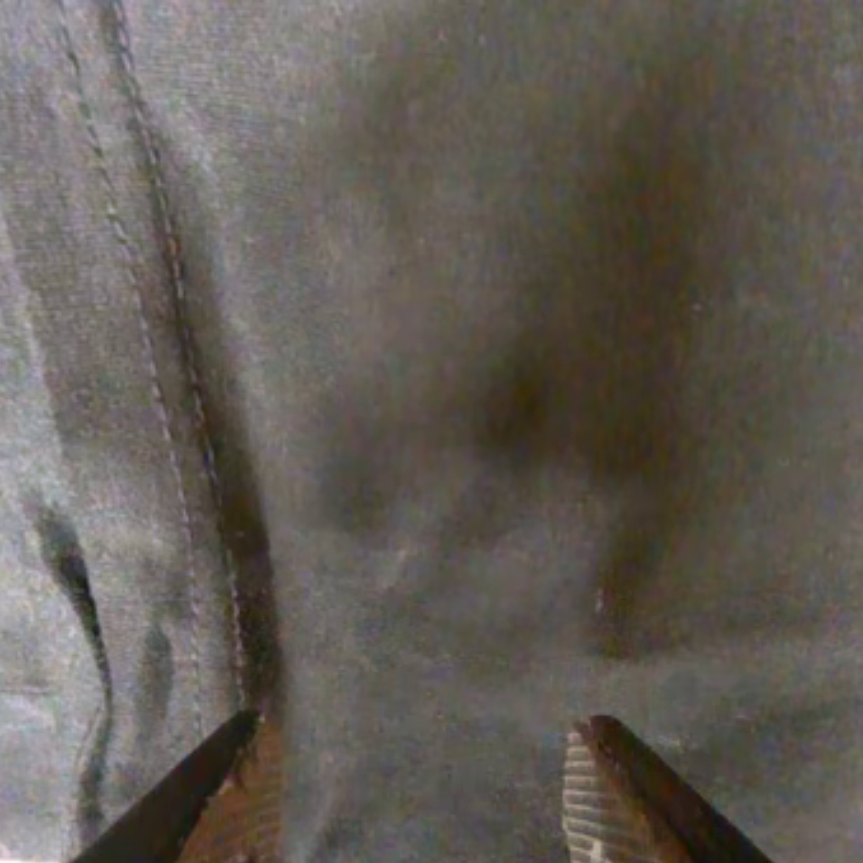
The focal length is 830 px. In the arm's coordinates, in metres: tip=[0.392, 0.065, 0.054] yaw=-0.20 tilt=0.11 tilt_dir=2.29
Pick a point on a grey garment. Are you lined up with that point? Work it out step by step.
Grey garment: pixel (431, 372)
Spot straight below the gripper: (450, 531)
Offset right in the picture: about -0.003 m
Offset up in the picture: about 0.030 m
Picture right, in the arm's axes = (cos(yaw), sin(yaw)) = (cos(-0.20), sin(-0.20)) = (0.980, -0.199)
Picture up, in the arm's axes = (-sin(yaw), cos(yaw)) = (0.199, 0.980)
Move = offset right * picture right + offset up * picture up = -0.003 * (0.980, -0.199) + 0.030 * (0.199, 0.980) = (0.003, 0.030) m
Goal = tip + move = (0.392, 0.065) + (0.003, 0.030) = (0.395, 0.095) m
Length of the move = sqrt(0.003^2 + 0.030^2) = 0.030 m
Lined up (within 0.02 m)? 0.030 >= 0.02, so no
